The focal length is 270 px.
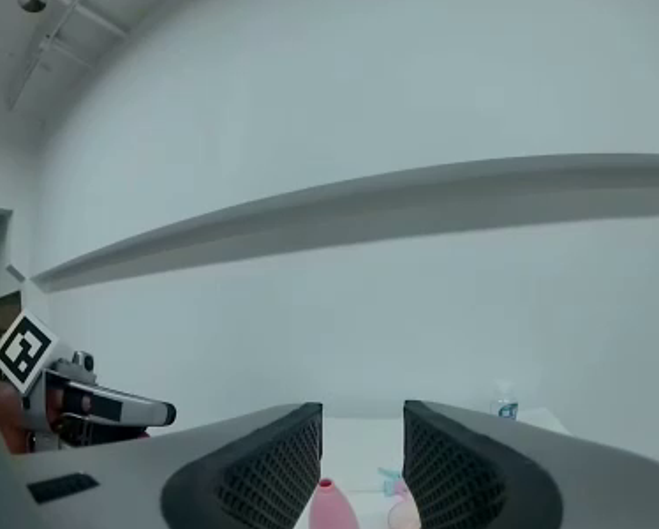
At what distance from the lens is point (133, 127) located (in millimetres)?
1195

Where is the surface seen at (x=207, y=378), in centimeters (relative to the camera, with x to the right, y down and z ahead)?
(-55.4, 49.8, 109.7)

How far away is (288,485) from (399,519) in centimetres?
51.6

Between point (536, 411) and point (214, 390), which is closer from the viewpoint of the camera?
point (536, 411)

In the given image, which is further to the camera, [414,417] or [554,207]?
[554,207]

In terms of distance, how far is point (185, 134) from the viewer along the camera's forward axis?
1011 millimetres

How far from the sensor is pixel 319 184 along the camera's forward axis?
2.522 feet

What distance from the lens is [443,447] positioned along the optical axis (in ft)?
0.25

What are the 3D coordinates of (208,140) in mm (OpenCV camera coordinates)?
(-469, -476, 954)

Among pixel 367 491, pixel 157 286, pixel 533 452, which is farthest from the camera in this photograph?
pixel 157 286

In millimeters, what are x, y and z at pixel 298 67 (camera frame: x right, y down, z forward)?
(-120, -685, 827)

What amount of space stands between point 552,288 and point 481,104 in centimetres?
57.2

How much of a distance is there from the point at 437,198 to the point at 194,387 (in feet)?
4.23

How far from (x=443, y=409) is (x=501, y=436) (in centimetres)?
2.8

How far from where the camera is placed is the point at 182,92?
105.4cm

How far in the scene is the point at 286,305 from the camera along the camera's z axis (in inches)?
37.62

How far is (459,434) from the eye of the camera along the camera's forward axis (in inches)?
2.81

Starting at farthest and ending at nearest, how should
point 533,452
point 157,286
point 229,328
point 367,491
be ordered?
point 157,286, point 229,328, point 367,491, point 533,452

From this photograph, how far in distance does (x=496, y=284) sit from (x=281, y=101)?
0.92 metres

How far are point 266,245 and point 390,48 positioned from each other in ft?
2.62

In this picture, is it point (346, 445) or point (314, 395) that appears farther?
point (314, 395)

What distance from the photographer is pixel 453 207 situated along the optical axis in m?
0.76

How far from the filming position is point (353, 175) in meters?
0.73
